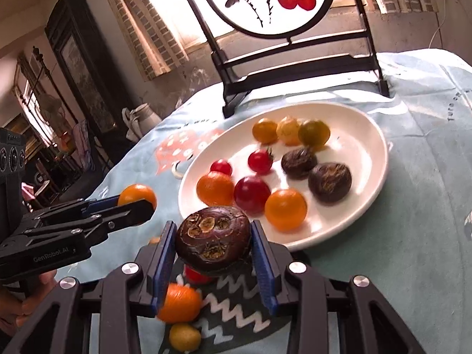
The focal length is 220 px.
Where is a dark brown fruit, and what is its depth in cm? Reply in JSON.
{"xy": [213, 242], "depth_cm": 10.4}
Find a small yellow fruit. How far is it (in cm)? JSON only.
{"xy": [184, 337], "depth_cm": 13.7}
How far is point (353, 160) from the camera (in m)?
0.21
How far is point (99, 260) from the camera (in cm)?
28.1
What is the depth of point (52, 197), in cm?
312.9
